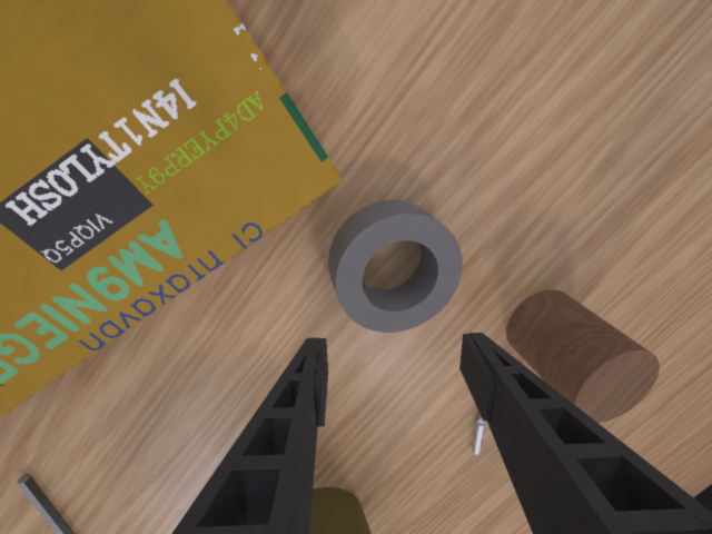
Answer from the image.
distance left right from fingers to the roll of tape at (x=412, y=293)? 1.7cm right
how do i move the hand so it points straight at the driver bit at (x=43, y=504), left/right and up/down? 15.9cm left, 11.7cm down
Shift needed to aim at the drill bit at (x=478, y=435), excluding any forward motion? 6.8cm right, 12.6cm down
